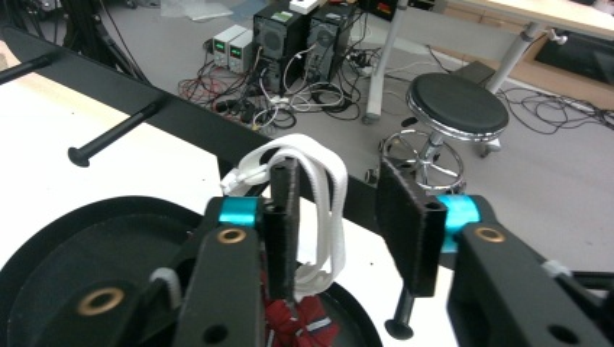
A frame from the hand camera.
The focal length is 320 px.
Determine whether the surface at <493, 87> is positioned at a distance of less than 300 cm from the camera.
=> yep
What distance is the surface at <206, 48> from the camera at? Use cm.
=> 172.2 cm
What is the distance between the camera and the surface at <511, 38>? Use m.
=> 1.461 m
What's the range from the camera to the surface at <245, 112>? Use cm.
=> 142.6 cm
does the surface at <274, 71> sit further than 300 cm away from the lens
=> nope
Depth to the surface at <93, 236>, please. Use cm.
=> 28.4 cm
